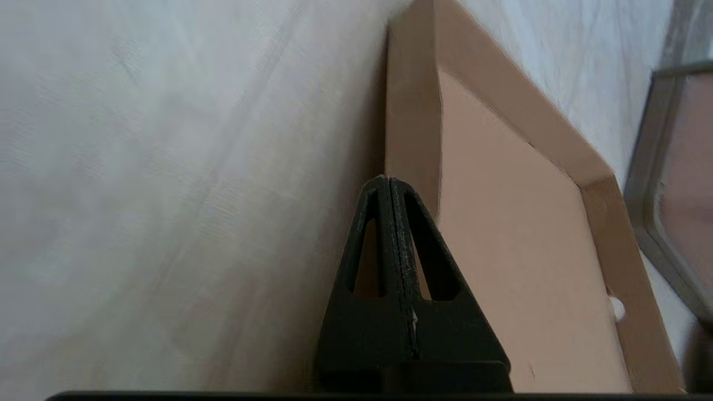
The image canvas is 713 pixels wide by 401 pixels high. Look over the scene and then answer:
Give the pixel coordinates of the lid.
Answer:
(518, 223)

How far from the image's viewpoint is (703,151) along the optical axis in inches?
18.51
